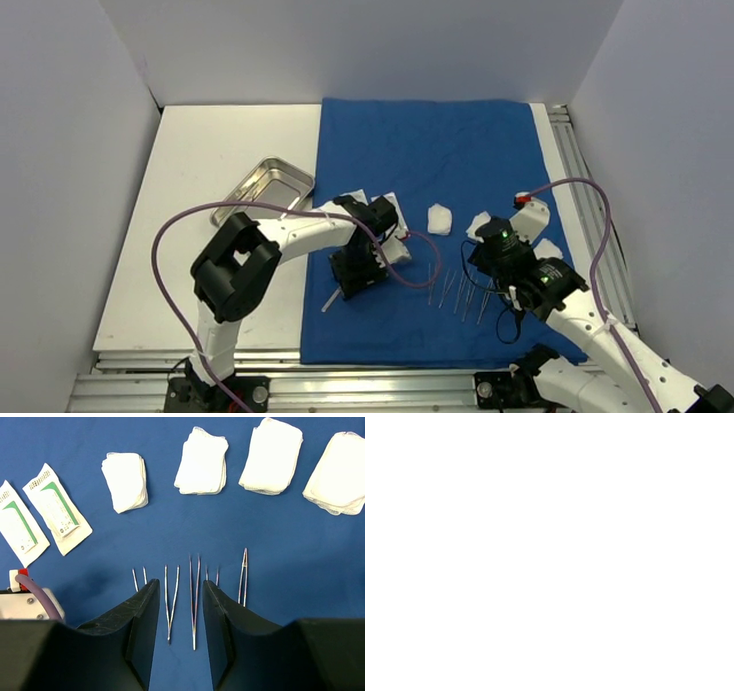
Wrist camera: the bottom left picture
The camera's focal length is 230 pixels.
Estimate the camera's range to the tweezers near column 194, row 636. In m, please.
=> Around 0.272 m.
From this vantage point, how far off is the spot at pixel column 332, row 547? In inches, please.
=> Around 9.3 in.
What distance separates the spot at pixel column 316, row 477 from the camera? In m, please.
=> Around 0.235 m.
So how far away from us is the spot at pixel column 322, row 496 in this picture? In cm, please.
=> Around 23.0 cm.
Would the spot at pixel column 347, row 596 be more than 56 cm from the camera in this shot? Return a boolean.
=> False
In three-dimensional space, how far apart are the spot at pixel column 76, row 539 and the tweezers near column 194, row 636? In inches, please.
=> Around 8.2 in.
